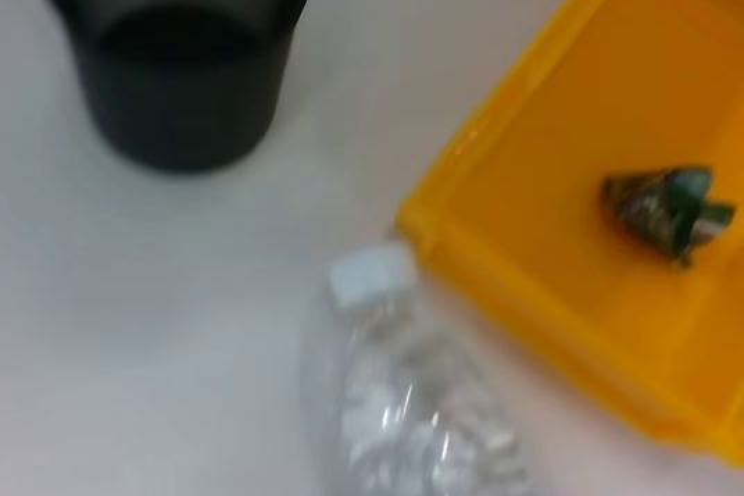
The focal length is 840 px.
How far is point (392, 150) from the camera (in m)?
0.356
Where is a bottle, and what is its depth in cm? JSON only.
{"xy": [418, 436], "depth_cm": 30.0}
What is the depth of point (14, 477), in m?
0.294
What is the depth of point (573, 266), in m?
0.350
